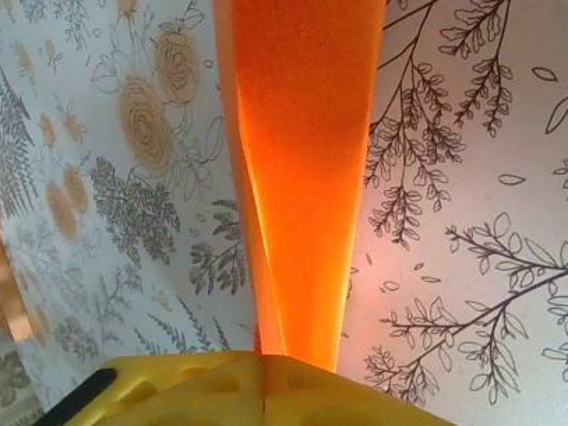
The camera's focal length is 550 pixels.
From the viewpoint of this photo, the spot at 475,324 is 14.2 cm away.
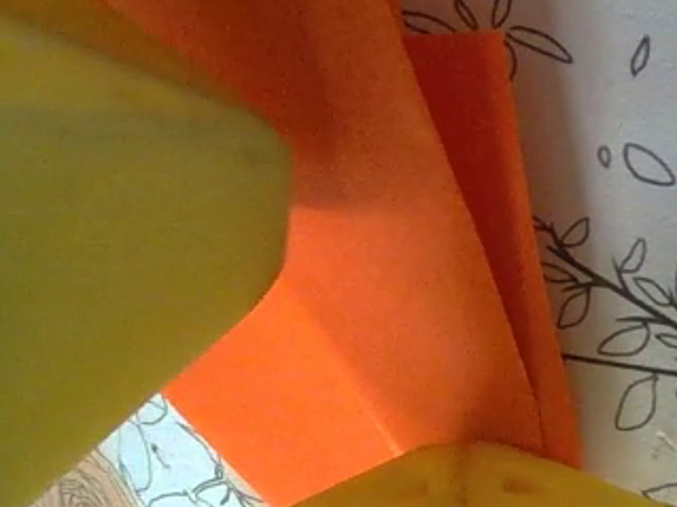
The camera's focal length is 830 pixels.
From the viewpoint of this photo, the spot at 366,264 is 9.0 cm away.
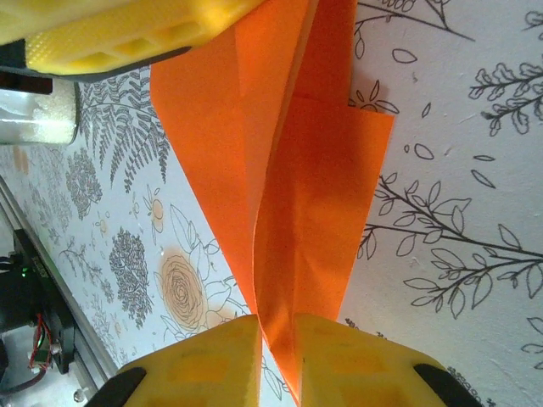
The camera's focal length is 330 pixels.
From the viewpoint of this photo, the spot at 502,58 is 6.7 cm away.
